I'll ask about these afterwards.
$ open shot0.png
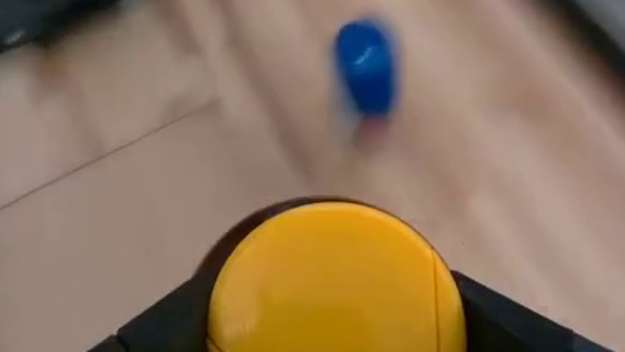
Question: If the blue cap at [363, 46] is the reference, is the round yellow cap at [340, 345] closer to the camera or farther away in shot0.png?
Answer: Closer.

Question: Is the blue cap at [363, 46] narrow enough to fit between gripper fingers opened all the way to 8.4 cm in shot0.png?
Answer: Yes.

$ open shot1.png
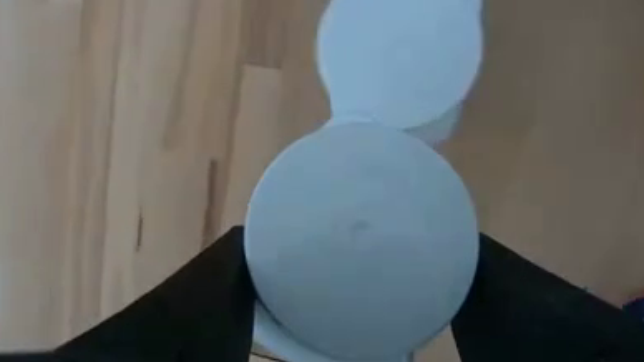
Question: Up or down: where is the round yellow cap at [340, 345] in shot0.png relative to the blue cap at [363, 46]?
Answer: Down.

